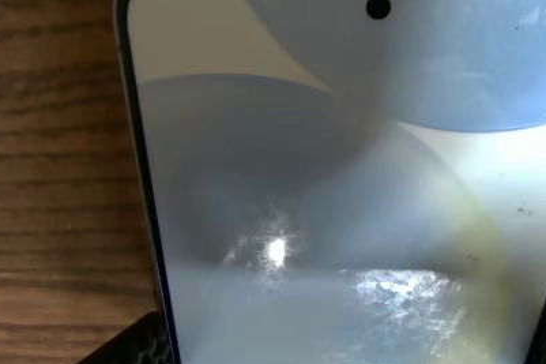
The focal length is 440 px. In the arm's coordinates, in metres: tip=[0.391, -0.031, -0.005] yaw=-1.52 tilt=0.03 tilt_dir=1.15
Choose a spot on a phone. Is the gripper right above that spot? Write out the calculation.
Phone: at (376, 102)
Where the gripper would land: (328, 336)
Gap right in the image ≈ 0.007 m
Gap up in the image ≈ 0.054 m
Image right, in the arm's axes = (cos(yaw), sin(yaw)) = (cos(-1.52), sin(-1.52)) = (0.051, -0.999)
Image up, in the arm's axes = (-sin(yaw), cos(yaw)) = (0.999, 0.051)
Move = gap right × image right + gap up × image up = 0.007 × (0.051, -0.999) + 0.054 × (0.999, 0.051) = (0.054, -0.004) m
Goal = tip + move = (0.391, -0.031) + (0.054, -0.004) = (0.445, -0.035) m
Length of the move = √(0.054² + (-0.004)²) = 0.054 m
Lined up (within 0.02 m)? 0.054 ≥ 0.02, so no
